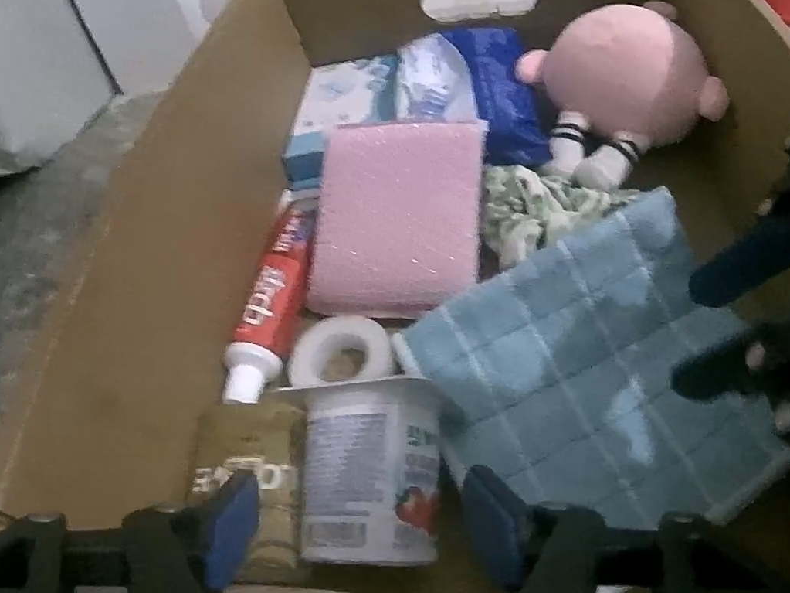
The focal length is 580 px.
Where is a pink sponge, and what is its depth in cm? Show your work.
Pixel: (399, 223)
Opposite edges: (317, 214), (479, 222)
Size in the image = √((479 - 317)² + (222 - 214)²) = 162 px
Actual size ≈ 7.8 cm
Depth = focal length × actual size / size in the image = 580 × 7.8 / 162 = 27.9 cm
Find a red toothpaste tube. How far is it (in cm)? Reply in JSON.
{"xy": [276, 300], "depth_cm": 27.0}
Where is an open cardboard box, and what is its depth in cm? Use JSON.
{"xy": [156, 192], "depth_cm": 20.6}
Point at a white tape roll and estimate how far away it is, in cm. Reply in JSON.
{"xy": [342, 341], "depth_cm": 26.5}
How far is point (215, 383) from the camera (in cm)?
24.3
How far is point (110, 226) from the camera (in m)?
0.181
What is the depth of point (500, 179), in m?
0.275
